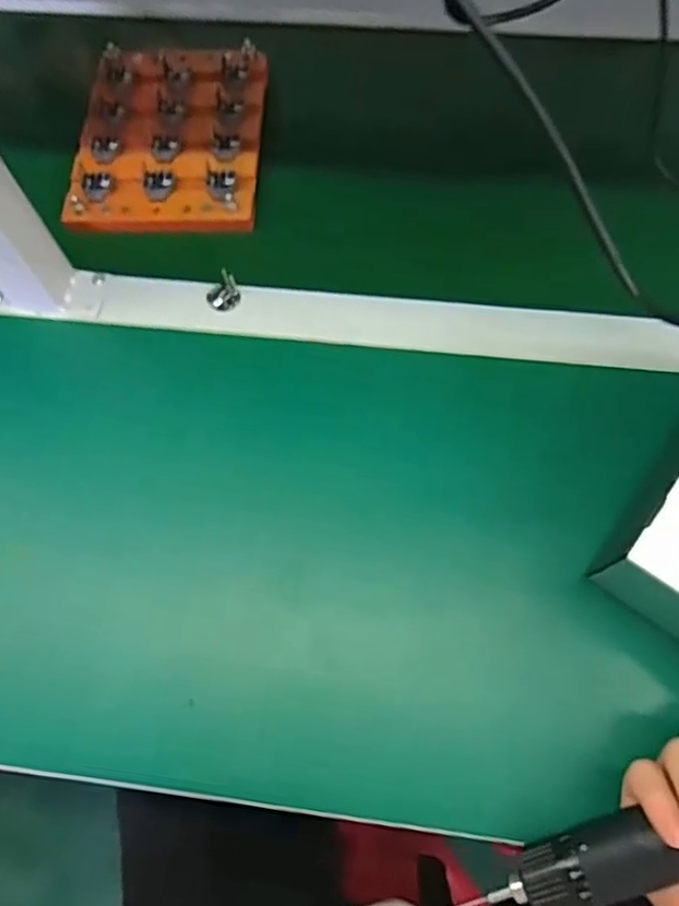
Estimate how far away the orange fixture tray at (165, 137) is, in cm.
55.1
